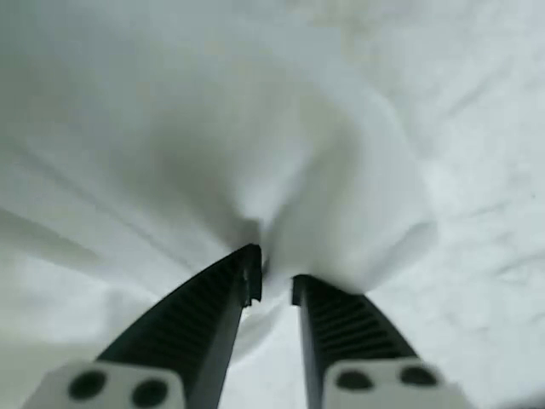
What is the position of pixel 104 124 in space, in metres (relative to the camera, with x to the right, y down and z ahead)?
(-0.052, -0.024, 0.113)

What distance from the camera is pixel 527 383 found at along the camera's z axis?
0.15 m

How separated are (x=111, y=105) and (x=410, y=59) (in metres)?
0.08

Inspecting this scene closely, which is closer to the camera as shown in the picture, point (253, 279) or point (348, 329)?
point (348, 329)

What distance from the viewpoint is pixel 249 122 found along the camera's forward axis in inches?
4.29

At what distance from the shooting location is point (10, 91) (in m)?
0.11

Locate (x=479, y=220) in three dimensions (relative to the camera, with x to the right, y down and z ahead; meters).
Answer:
(0.061, 0.005, 0.118)

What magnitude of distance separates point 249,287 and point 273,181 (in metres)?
0.04

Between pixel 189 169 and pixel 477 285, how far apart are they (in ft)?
0.34

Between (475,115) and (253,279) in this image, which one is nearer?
(475,115)

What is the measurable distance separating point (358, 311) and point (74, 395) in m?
0.07

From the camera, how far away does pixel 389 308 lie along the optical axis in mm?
139

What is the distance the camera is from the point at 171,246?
0.436 ft

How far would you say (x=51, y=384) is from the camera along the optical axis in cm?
7.1

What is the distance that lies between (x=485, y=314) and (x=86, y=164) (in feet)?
0.47

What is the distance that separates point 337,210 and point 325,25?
52 millimetres

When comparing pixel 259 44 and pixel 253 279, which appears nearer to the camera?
pixel 259 44

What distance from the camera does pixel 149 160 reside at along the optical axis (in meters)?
0.12

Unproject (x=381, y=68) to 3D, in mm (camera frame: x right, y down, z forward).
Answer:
(26, -35, 98)

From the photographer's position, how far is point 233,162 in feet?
0.38

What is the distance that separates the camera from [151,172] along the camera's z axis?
0.390 feet
